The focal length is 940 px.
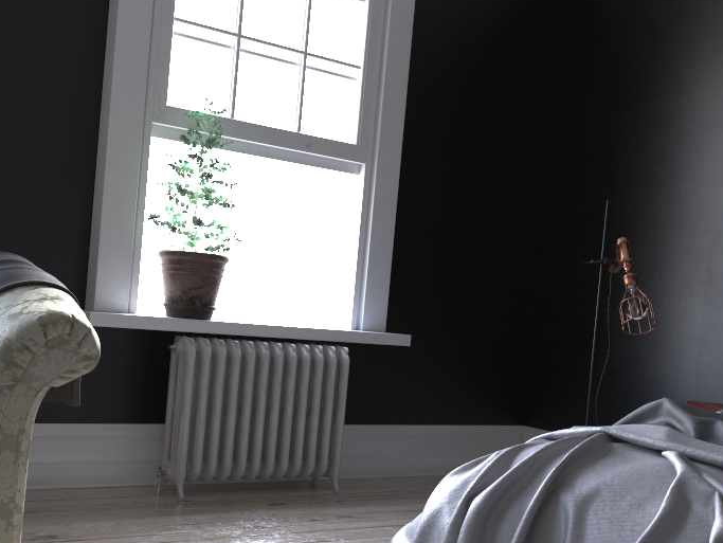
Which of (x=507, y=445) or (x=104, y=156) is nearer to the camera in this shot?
(x=104, y=156)

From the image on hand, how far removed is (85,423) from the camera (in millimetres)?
4729

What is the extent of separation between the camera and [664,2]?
6039 mm

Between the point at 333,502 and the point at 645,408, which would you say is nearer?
the point at 645,408

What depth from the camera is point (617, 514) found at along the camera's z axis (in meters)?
2.62

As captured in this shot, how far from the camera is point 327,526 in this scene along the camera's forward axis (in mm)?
4361

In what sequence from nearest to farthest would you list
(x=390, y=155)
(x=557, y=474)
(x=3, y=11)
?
(x=557, y=474), (x=3, y=11), (x=390, y=155)

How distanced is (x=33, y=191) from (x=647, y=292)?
3663 millimetres

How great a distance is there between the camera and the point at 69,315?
298 cm

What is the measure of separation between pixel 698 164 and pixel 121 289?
3.44 metres

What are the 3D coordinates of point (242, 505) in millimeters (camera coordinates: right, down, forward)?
(-596, 1177, 4640)

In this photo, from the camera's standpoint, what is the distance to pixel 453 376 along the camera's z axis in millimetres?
6217

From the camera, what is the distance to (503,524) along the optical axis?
2800mm

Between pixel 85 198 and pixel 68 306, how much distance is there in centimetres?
170

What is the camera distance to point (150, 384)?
4.95 meters

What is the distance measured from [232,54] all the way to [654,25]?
272cm

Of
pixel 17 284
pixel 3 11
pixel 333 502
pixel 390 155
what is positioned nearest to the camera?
pixel 17 284

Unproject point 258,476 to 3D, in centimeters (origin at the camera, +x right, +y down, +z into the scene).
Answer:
(-56, 111, 500)

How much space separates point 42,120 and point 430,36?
8.41 ft

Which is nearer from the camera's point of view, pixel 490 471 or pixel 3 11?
pixel 490 471

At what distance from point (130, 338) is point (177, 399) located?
0.43 m

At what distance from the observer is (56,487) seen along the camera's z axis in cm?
460

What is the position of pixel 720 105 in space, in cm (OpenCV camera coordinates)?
(208, -96, 564)
